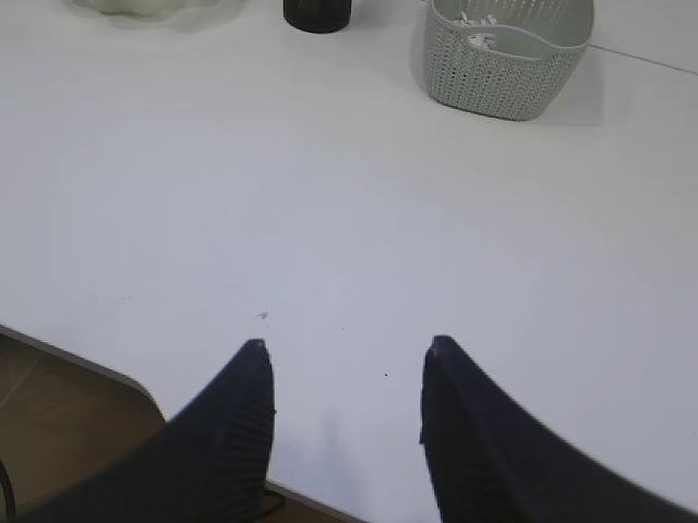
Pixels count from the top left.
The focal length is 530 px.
wrist-cam fingertip alignment to the green basket at pixel (507, 56) = Right by 151 mm, then up by 25 mm
the green basket at pixel (507, 56) observed depth = 478 mm
